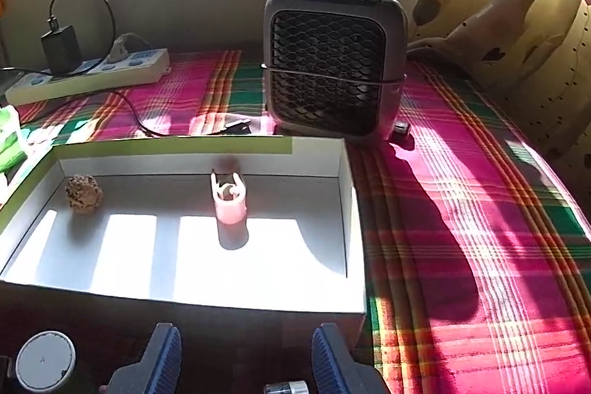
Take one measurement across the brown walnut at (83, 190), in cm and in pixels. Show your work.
Real span: about 2.9 cm
Edges: (80, 174), (88, 213)
Span in pixels = sqrt((88 - 80)^2 + (213 - 174)^2) = 40 px
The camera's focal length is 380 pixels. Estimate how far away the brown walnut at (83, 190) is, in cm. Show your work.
Depth = focal length * real span / span in pixels = 380 * 2.9 / 40 = 27.6 cm
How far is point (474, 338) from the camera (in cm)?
17.9
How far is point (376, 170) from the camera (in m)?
0.282
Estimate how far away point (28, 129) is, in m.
0.410
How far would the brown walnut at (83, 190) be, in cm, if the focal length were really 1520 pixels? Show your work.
Depth = focal length * real span / span in pixels = 1520 * 2.9 / 40 = 110.2 cm
